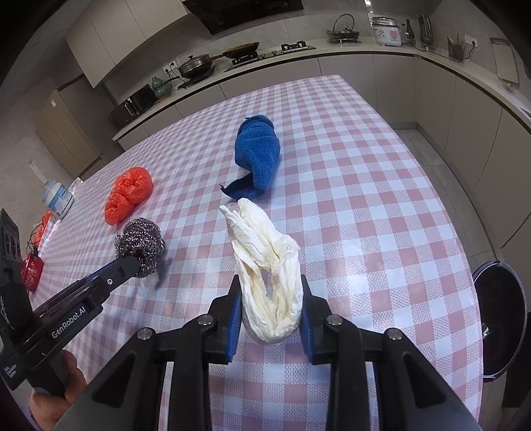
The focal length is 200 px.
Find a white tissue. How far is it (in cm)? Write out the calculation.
Position in the image: (261, 247)
Opposite edges: (238, 274), (298, 262)
Apparent span = √((298 - 238)² + (274 - 262)²) = 61 px
Real span ≈ 3.3 cm
Distance from the camera = focal length × real span / apparent span = 200 × 3.3 / 61 = 10.8 cm
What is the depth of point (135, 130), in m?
1.563
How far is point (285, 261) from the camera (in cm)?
10.7
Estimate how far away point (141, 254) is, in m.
0.164
